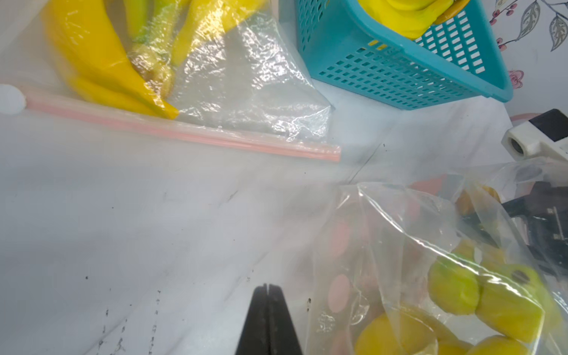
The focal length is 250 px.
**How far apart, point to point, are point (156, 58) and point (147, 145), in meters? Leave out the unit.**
0.06

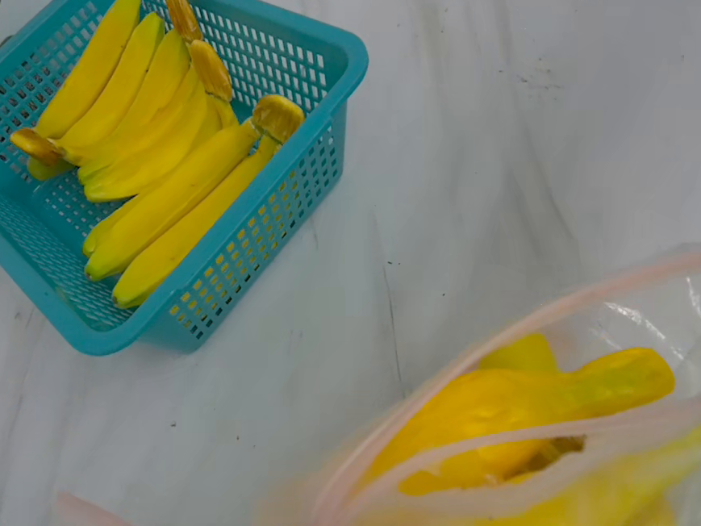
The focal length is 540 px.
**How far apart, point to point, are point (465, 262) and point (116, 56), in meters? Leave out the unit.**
0.36

